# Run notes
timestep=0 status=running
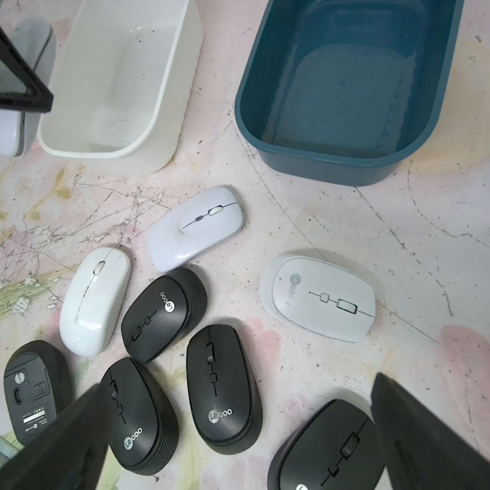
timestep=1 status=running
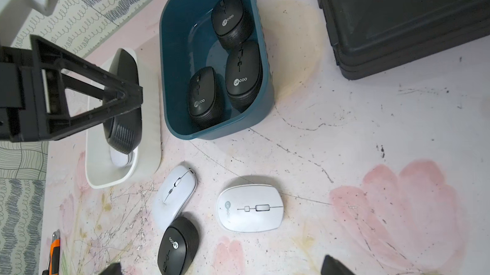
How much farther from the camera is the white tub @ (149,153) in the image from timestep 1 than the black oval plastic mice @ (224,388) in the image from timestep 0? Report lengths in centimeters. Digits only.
13.3
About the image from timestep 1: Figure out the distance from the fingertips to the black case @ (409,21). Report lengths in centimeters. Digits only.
23.3
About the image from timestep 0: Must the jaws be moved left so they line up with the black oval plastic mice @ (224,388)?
yep
